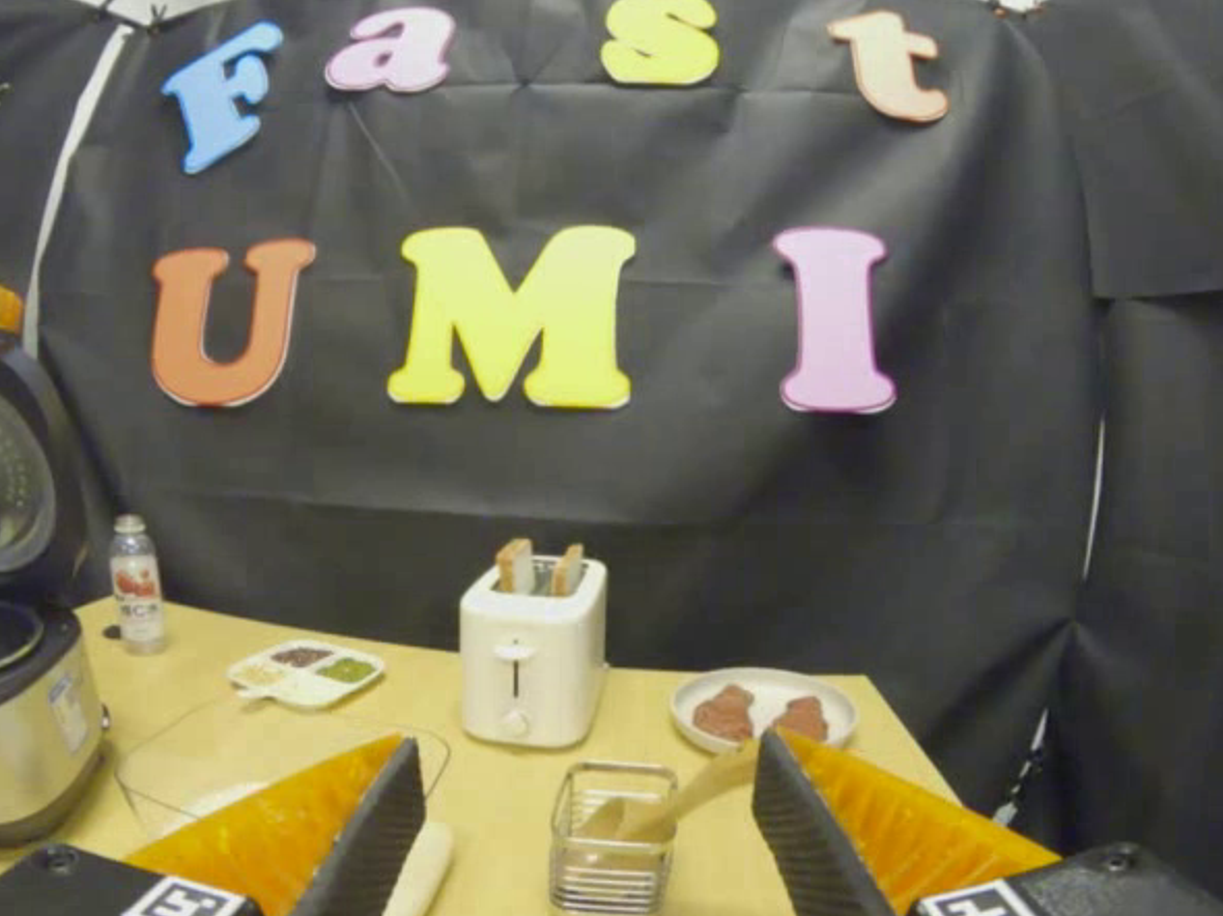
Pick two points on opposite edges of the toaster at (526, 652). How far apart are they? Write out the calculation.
Actual size ≈ 13.3 cm
Edges: (461, 652), (604, 652)
Size in pixels = 604 - 461 = 143 px
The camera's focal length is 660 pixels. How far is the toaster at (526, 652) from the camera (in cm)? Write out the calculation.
Distance from the camera = focal length · actual size / size in pixels = 660 · 13.3 / 143 = 61.4 cm
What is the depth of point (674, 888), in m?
0.38
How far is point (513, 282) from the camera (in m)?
0.91
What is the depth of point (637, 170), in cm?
88.2
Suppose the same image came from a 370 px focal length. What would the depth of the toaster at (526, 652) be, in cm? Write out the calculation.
Distance from the camera = focal length · actual size / size in pixels = 370 · 13.3 / 143 = 34.4 cm
